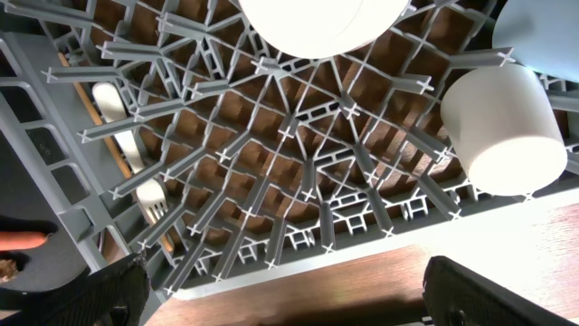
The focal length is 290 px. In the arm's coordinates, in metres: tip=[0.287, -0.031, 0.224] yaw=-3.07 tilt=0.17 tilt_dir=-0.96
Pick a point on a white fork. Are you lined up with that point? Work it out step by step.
White fork: pixel (151, 199)
Where the gripper would land: (306, 136)
Offset right in the picture ~ -0.170 m
Offset up in the picture ~ -0.072 m
Picture right, in the arm's axes = (cos(yaw), sin(yaw)) = (cos(-3.07), sin(-3.07)) = (-0.997, -0.072)
Picture up, in the arm's axes = (-sin(yaw), cos(yaw)) = (0.072, -0.997)
Move = offset right * picture right + offset up * picture up = -0.170 * (-0.997, -0.072) + (-0.072) * (0.072, -0.997) = (0.164, 0.084) m
Target = tip + move = (0.287, -0.031) + (0.164, 0.084) = (0.451, 0.053) m
Distance to move = sqrt(0.164**2 + 0.084**2) = 0.184 m
Lined up (within 0.02 m)? 0.184 >= 0.02, so no
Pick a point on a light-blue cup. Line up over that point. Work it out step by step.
Light-blue cup: pixel (537, 23)
Where the gripper would land: (306, 136)
Offset right in the picture ~ 0.161 m
Offset up in the picture ~ 0.098 m
Picture right, in the arm's axes = (cos(yaw), sin(yaw)) = (cos(-3.07), sin(-3.07)) = (-0.997, -0.072)
Picture up, in the arm's axes = (-sin(yaw), cos(yaw)) = (0.072, -0.997)
Move = offset right * picture right + offset up * picture up = 0.161 * (-0.997, -0.072) + 0.098 * (0.072, -0.997) = (-0.153, -0.109) m
Target = tip + move = (0.287, -0.031) + (-0.153, -0.109) = (0.134, -0.140) m
Distance to move = sqrt((-0.153)**2 + (-0.109)**2) = 0.188 m
Already lined up (within 0.02 m)? 0.188 >= 0.02, so no
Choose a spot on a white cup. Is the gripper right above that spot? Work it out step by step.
White cup: pixel (498, 114)
Where the gripper would land: (306, 136)
Offset right in the picture ~ 0.136 m
Offset up in the picture ~ 0.036 m
Picture right, in the arm's axes = (cos(yaw), sin(yaw)) = (cos(-3.07), sin(-3.07)) = (-0.997, -0.072)
Picture up, in the arm's axes = (-sin(yaw), cos(yaw)) = (0.072, -0.997)
Move = offset right * picture right + offset up * picture up = 0.136 * (-0.997, -0.072) + 0.036 * (0.072, -0.997) = (-0.133, -0.046) m
Target = tip + move = (0.287, -0.031) + (-0.133, -0.046) = (0.154, -0.077) m
Distance to move = sqrt((-0.133)**2 + (-0.046)**2) = 0.141 m
Lined up (within 0.02 m)? 0.141 >= 0.02, so no
